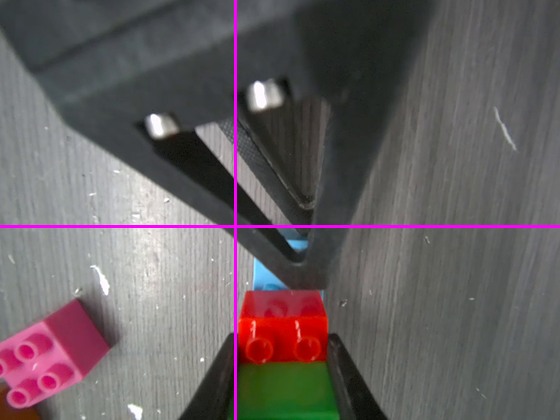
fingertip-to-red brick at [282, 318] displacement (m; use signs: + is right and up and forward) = -0.004, 0.020, -0.005
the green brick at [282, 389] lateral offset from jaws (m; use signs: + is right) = -0.003
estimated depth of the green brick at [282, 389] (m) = 0.073
